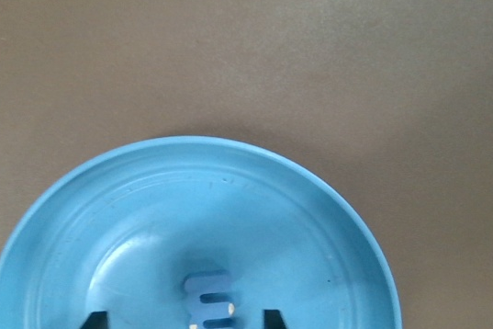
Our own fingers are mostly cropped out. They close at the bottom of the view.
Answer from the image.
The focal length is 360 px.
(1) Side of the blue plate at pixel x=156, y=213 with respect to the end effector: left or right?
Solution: left
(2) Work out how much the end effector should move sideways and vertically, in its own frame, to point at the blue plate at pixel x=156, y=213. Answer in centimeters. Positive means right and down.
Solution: (-1.5, -4.8)
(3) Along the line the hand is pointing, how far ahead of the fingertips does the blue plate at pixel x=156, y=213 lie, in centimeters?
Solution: 2.1
